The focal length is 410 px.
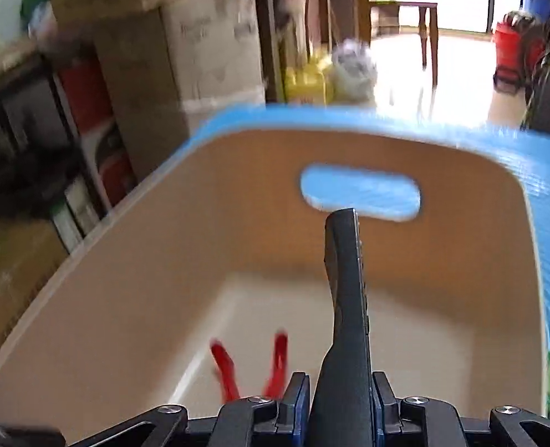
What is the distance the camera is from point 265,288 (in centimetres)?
31.2

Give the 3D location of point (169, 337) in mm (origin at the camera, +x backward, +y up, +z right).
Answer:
(-259, -72, -71)

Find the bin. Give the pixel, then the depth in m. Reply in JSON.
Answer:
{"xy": [530, 243], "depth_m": 0.152}

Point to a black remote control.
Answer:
[347,298]

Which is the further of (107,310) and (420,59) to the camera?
(420,59)

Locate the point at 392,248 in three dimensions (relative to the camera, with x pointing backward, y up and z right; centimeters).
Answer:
(-27.4, -1.6, 8.0)

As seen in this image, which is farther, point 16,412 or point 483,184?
point 483,184

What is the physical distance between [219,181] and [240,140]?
0.031 m

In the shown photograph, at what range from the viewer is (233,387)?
0.810 ft

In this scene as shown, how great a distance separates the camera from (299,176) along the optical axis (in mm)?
280

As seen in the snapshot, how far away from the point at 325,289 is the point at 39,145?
108.1 cm

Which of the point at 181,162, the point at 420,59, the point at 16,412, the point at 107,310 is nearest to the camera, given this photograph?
the point at 16,412

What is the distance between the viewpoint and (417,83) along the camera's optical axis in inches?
75.87

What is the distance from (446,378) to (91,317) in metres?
0.210

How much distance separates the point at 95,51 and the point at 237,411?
1131mm

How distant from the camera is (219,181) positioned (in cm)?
28.2

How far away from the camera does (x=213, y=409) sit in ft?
0.783

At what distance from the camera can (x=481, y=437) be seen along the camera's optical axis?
0.240ft

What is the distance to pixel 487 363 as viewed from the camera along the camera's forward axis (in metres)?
0.190
